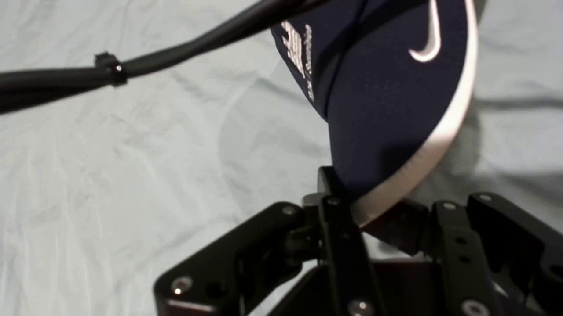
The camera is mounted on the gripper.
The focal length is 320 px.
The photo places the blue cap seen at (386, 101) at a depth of 12.6 cm.
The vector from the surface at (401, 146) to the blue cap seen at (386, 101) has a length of 2.0 cm.
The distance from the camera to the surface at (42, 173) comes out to 53.4 cm.
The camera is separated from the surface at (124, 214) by 46.7 cm.
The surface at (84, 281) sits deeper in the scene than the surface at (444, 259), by 39.5 cm.
